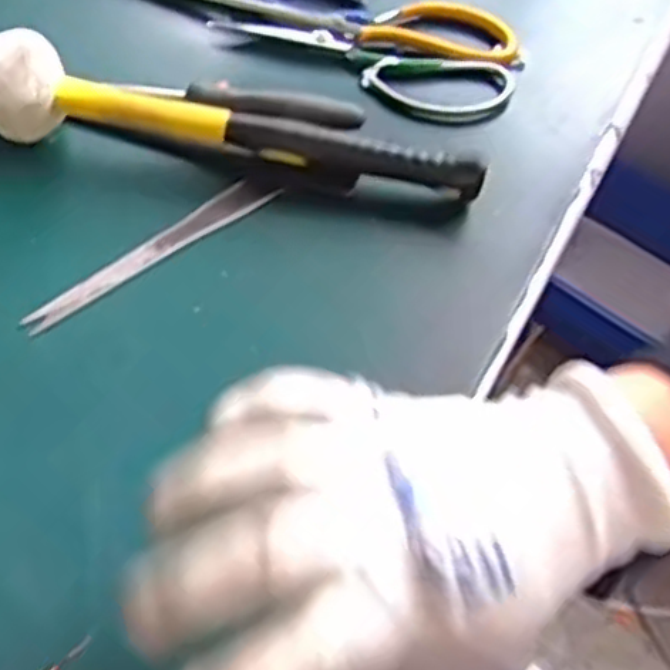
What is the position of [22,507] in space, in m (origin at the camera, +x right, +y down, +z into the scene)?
(-0.137, 0.075, 0.409)

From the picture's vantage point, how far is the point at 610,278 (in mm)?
1625

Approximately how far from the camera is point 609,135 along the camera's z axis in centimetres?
57.5

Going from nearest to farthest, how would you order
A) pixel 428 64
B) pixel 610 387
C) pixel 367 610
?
pixel 367 610 → pixel 610 387 → pixel 428 64

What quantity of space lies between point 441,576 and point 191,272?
0.238m

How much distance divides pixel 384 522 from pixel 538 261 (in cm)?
26.3

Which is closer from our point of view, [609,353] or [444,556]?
[444,556]

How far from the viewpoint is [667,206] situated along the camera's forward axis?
5.106 ft

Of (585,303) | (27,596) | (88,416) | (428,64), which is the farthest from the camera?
(585,303)

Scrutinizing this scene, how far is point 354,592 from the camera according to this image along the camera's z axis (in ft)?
0.953

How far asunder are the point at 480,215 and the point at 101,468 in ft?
0.813

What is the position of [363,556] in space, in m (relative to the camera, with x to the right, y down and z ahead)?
(0.007, 0.065, 0.295)

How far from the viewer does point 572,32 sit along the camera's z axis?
639mm

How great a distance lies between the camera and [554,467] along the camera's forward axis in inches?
12.51

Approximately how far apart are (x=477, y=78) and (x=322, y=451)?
351 mm

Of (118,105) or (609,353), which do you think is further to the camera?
(609,353)

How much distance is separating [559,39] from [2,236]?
1.288 feet

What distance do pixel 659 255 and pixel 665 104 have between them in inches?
9.57

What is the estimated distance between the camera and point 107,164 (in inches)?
20.54

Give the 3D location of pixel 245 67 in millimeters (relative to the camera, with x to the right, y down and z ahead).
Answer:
(-59, -178, 605)

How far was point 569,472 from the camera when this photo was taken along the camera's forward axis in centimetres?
31.9

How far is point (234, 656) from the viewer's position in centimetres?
27.5
